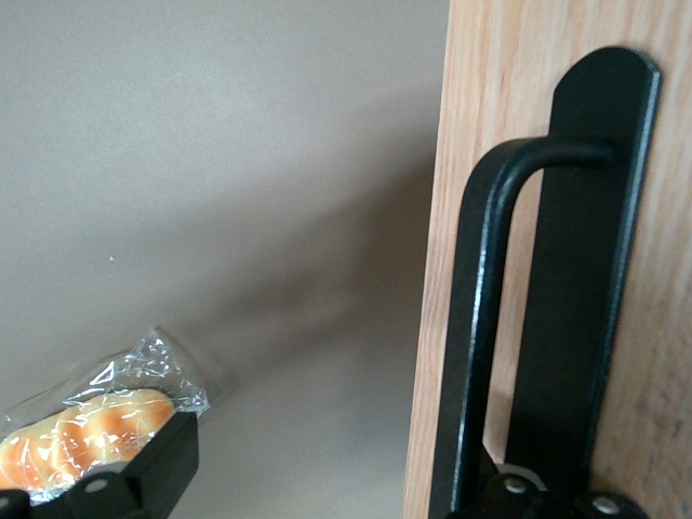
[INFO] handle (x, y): (476,324)
